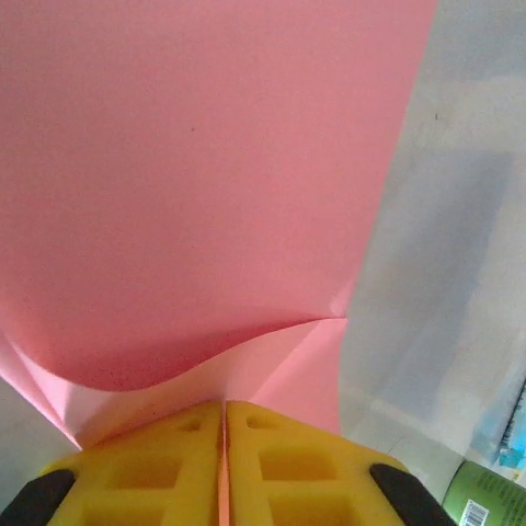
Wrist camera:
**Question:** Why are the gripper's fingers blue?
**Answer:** They aren't blue; the gripper's fingers are yellow with black parts.

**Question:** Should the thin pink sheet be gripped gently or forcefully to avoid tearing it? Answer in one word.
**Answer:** Gently

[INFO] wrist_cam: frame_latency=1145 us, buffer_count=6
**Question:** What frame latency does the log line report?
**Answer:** 1145 us

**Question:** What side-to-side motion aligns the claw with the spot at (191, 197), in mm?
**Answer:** Left by 5 millimetres.

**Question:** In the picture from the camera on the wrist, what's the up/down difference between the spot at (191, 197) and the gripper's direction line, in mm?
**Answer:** Up by 50 millimetres.

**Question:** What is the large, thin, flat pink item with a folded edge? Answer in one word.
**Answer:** Paper

